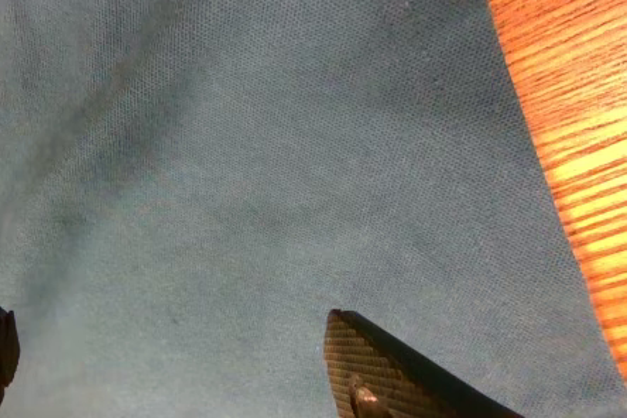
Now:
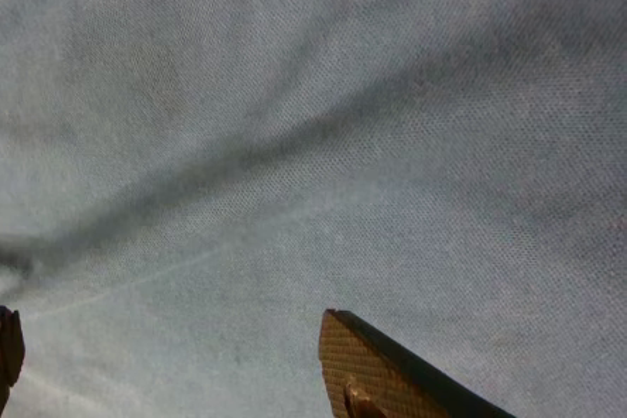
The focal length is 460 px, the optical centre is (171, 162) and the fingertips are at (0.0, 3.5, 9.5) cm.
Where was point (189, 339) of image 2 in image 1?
[128, 316]
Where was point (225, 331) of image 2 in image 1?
[151, 298]
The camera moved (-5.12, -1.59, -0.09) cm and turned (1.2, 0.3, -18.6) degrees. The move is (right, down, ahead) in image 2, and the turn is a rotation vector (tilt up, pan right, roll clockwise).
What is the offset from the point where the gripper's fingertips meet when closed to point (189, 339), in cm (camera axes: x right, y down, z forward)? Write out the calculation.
Match in image 1: (128, 316)
Lens distortion: small
Without the rotation = (128, 316) rotated by (-1.2, -0.3, 18.6) degrees = (77, 304)
Disparity in x = 77 - 189 = -112 px
Pixels from centre = 77 - 171 = -94 px
Depth = (focal length × move right - pixels from centre × move ahead) / disparity = (460 × (-5.12) - (-94) × (-0.09)) / (-112) = (-2355.2 - 8.46) / (-112) = -2363.66 / (-112) = 21.1 cm
Right of the camera = (x - centre x) × depth / focal length = (189 - 171) × 21.1 / 460 = 0.8 cm
Down from the camera = (y - centre y) × depth / focal length = (339 - 162) × 21.1 / 460 = 8.1 cm
From the fingertips = (right, down, depth) - fingertips = (0.8, 8.1, 21.1) - (0.0, 3.5, 9.5) = (0.8, 4.6, 11.6) cm
Would closing now pinch that exact spot? no
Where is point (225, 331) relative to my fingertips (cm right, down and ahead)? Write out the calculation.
Match in image 1: (151, 298)
Lens distortion: small
Without the rotation = (151, 298) rotated by (-1.2, -0.3, 18.6) degrees = (104, 294)
Disparity in x = 104 - 225 = -121 px
Pixels from centre = 104 - 171 = -67 px
Depth = (focal length × move right - pixels from centre × move ahead) / disparity = (460 × (-5.12) - (-67) × (-0.09)) / (-121) = (-2355.2 - 6.03) / (-121) = -2361.23 / (-121) = 19.5 cm
Right of the camera = (x - centre x) × depth / focal length = (225 - 171) × 19.5 / 460 = 2.3 cm
Down from the camera = (y - centre y) × depth / focal length = (331 - 162) × 19.5 / 460 = 7.2 cm
From the fingertips = (right, down, depth) - fingertips = (2.3, 7.2, 19.5) - (0.0, 3.5, 9.5) = (2.3, 3.7, 10.0) cm
Would closing now pinch that exact spot? no
